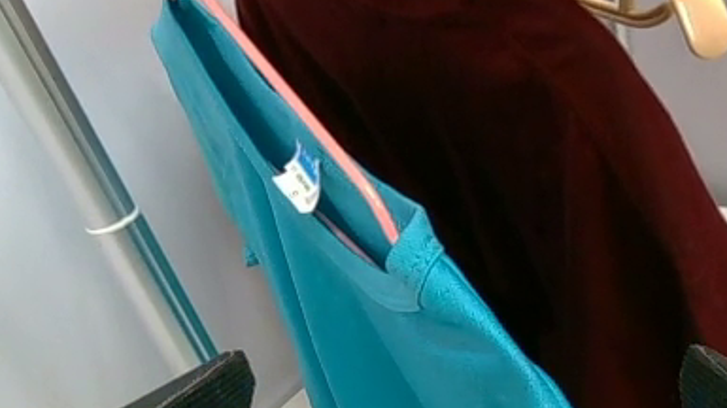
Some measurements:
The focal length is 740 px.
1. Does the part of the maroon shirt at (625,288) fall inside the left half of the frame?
No
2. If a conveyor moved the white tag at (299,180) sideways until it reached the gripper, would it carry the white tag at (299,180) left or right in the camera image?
Right
